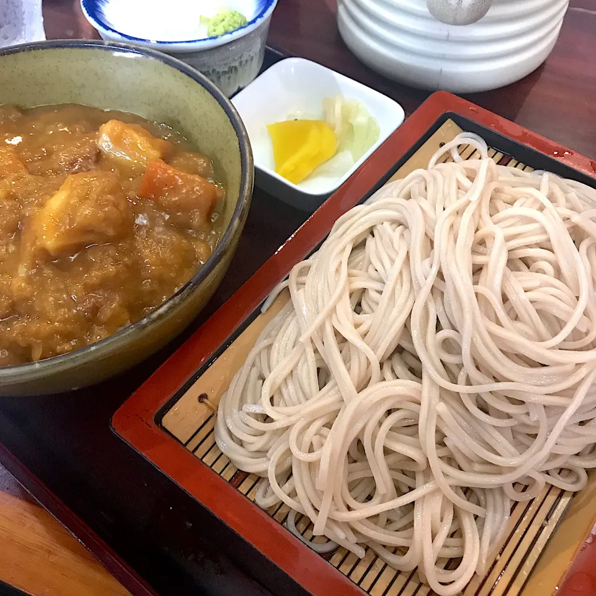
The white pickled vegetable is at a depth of 0.528 m.
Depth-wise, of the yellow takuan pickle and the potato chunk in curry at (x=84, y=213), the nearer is the potato chunk in curry.
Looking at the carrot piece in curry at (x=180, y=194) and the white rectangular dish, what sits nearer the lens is the carrot piece in curry.
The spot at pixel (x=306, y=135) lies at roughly 0.518 m from the camera.
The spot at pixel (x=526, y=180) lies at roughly 0.477 m from the camera.
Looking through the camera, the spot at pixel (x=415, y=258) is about 0.439 m away.
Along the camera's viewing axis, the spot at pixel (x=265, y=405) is 0.421 m out.
